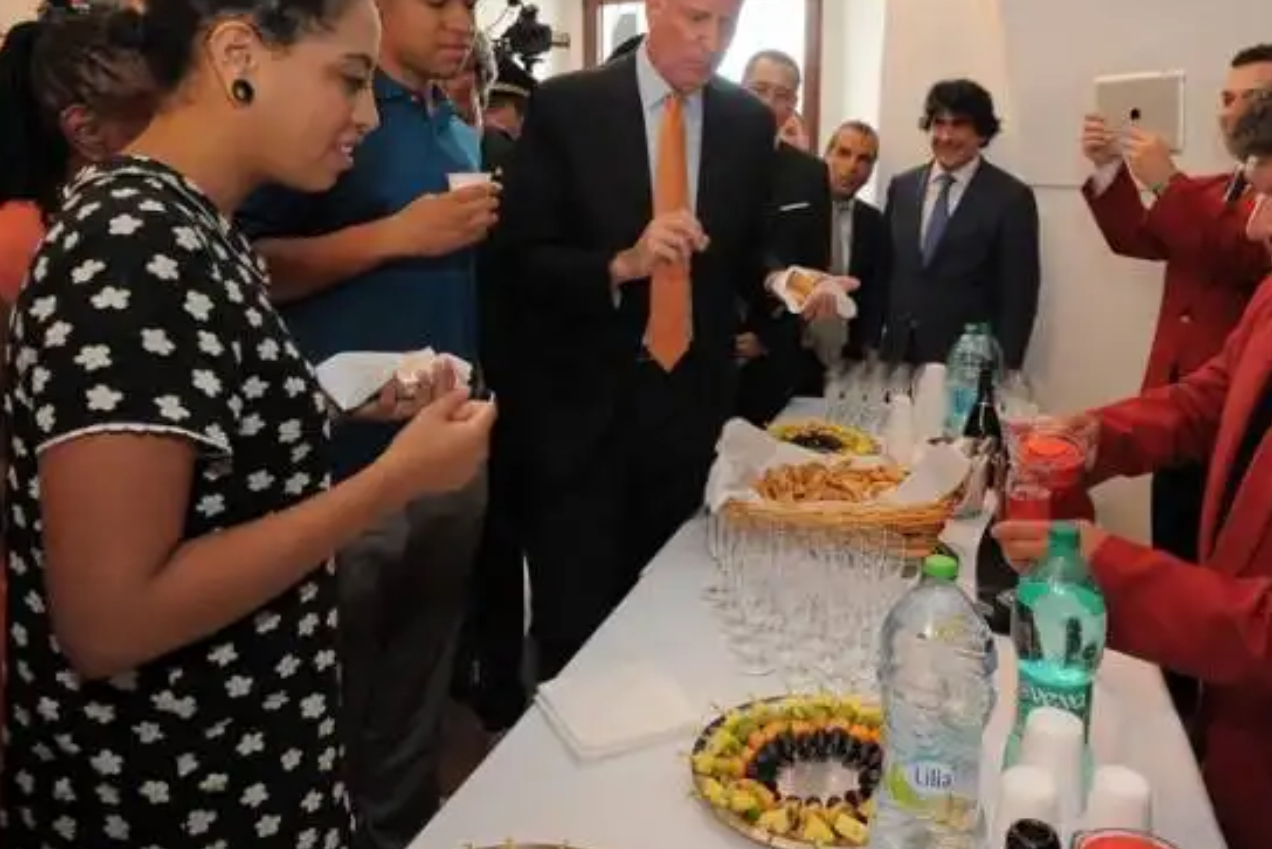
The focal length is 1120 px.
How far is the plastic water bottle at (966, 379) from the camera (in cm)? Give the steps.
Endpoints: (972, 321), (960, 435)
Actual size ≈ 27.0 cm
Size in the image = √((972 − 960)² + (435 − 321)²) = 115 px
Depth = focal length × actual size / size in the image = 1120 × 27.0 / 115 = 263.0 cm
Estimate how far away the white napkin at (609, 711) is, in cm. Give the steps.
Endpoints: (549, 725), (686, 691)
Actual size ≈ 17.5 cm
Size in the image = √((686 − 549)² + (725 − 691)²) = 141 px
Depth = focal length × actual size / size in the image = 1120 × 17.5 / 141 = 139.0 cm
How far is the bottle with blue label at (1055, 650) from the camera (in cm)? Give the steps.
Endpoints: (1056, 522), (1084, 778)
Actual size ≈ 31.9 cm
Size in the image = √((1084 − 1056)² + (778 − 522)²) = 258 px
Depth = focal length × actual size / size in the image = 1120 × 31.9 / 258 = 138.5 cm
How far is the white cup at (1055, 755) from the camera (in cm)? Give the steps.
Endpoints: (1064, 709), (1062, 829)
Actual size ≈ 12.8 cm
Size in the image = √((1064 − 1062)² + (829 − 709)²) = 120 px
Depth = focal length × actual size / size in the image = 1120 × 12.8 / 120 = 119.5 cm
